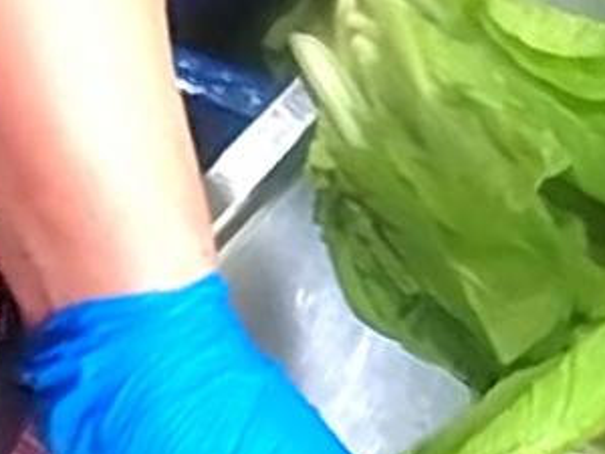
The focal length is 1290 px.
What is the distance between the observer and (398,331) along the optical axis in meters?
0.546

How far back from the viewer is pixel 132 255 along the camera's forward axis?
34.2 centimetres

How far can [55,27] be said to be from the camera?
333mm

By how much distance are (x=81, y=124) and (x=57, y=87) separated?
12mm

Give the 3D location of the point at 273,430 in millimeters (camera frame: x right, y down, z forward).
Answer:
(-8, 53, 340)

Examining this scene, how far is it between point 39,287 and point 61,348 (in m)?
0.020

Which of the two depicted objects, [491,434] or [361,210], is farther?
[361,210]

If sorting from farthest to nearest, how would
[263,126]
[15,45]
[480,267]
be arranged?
[263,126] → [480,267] → [15,45]

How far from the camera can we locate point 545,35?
51.0 cm

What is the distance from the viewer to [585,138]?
19.76 inches

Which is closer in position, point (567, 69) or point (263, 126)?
point (567, 69)

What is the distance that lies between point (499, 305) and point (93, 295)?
0.677 feet

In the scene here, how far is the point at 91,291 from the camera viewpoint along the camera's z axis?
0.345 meters

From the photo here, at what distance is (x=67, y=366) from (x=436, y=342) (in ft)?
0.763

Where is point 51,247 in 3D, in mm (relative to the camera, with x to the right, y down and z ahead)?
(-68, 5, 347)

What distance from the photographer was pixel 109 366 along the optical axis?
1.107 ft

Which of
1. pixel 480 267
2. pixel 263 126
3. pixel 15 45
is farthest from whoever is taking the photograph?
pixel 263 126

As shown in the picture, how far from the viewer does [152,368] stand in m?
0.337

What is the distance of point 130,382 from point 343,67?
242 mm

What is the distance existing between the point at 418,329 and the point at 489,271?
0.184 feet

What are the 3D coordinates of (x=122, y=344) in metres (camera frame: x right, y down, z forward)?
(-0.048, 0.031, 0.339)

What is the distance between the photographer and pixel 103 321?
34.1cm

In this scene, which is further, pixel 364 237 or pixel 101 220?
pixel 364 237
